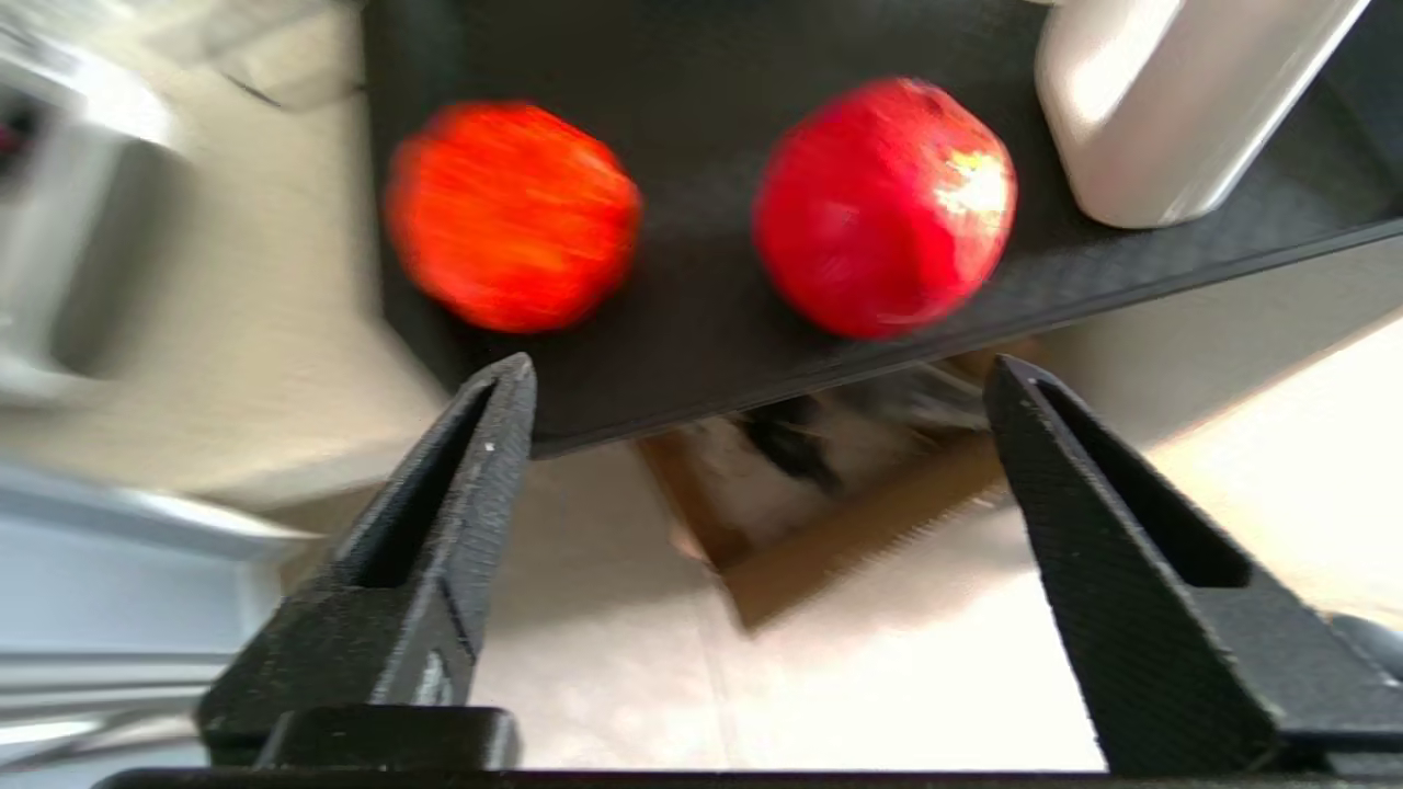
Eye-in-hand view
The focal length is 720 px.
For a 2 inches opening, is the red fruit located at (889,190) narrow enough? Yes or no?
no
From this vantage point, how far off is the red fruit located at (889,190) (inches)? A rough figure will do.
8
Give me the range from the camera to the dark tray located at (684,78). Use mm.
332
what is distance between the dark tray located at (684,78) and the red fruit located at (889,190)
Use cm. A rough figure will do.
16
